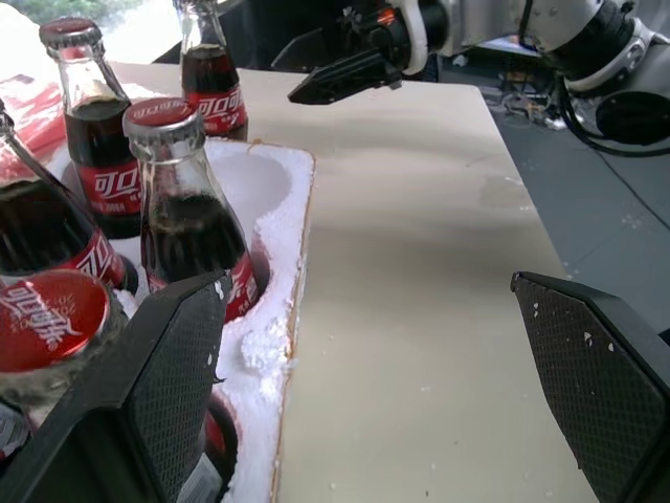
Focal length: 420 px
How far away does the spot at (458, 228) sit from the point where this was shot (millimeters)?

369 millimeters

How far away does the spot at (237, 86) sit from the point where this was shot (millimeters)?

347 millimeters

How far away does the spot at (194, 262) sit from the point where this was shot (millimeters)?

178 millimeters

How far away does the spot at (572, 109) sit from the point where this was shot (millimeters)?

344 millimeters

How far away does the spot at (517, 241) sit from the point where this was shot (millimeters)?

363 millimeters

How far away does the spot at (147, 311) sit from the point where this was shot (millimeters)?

75 millimeters

